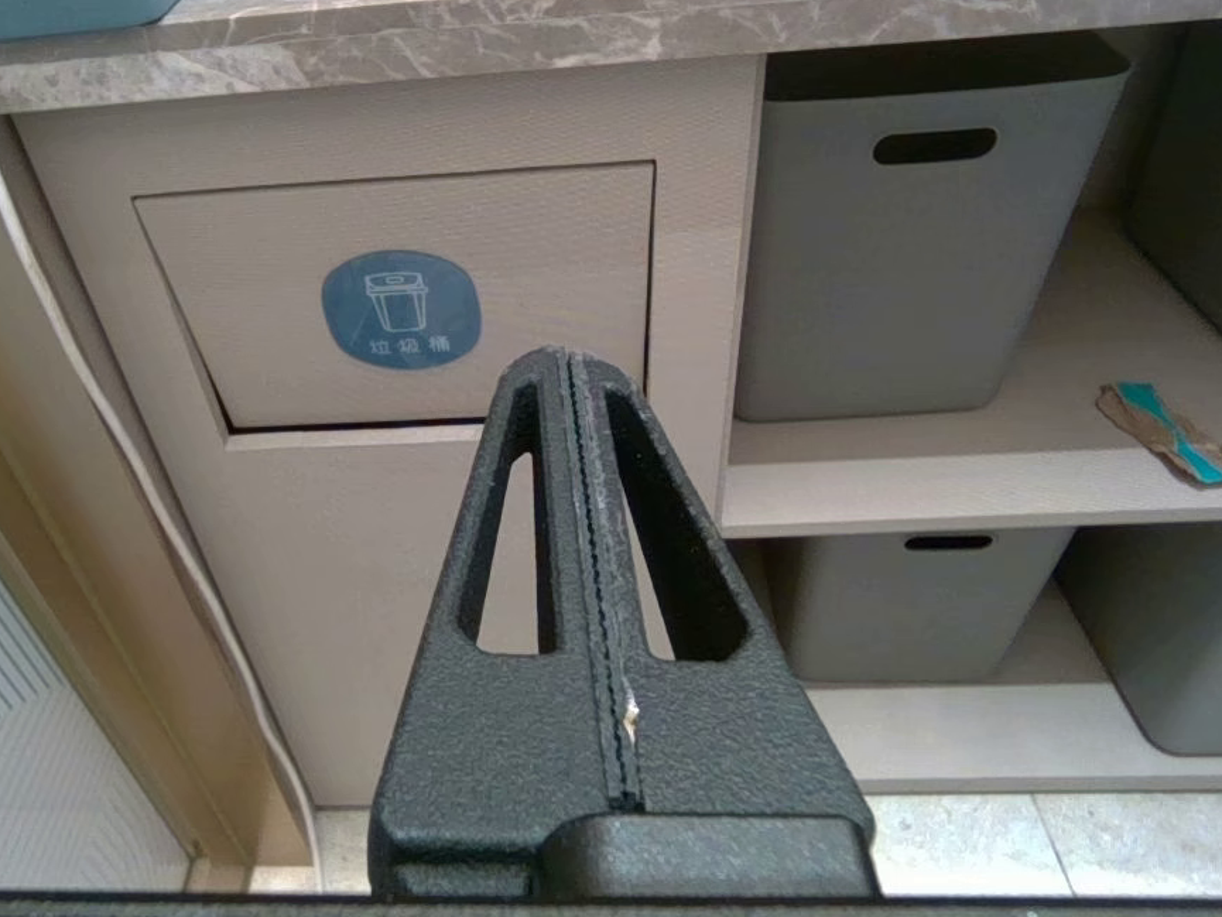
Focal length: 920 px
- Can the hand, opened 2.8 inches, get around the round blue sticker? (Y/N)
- N
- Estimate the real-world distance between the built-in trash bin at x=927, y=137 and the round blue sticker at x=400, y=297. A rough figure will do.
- around 15 inches
